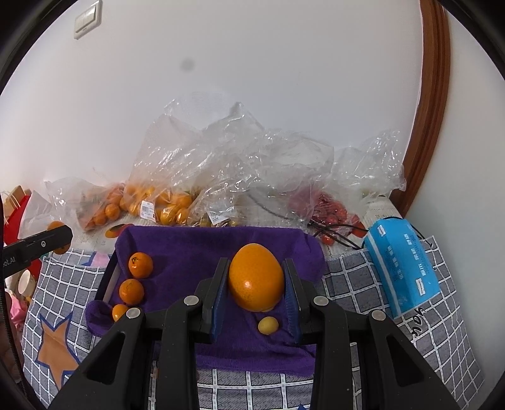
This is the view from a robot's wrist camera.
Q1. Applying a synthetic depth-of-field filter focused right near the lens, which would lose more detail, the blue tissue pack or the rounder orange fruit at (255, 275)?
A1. the blue tissue pack

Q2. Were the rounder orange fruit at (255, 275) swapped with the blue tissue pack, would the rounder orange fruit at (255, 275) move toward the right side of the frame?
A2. yes

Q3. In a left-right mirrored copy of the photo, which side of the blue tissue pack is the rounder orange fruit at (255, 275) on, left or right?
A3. right

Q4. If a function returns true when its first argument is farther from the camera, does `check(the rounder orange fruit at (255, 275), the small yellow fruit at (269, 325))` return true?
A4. no

